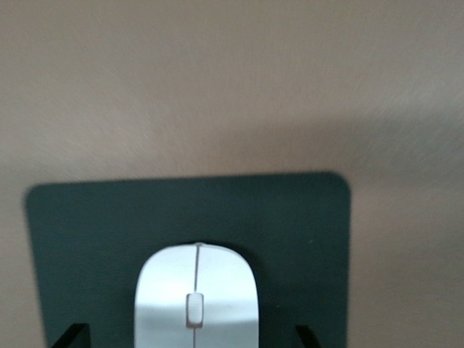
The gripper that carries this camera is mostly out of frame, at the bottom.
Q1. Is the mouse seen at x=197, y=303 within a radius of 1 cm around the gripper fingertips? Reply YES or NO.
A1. NO

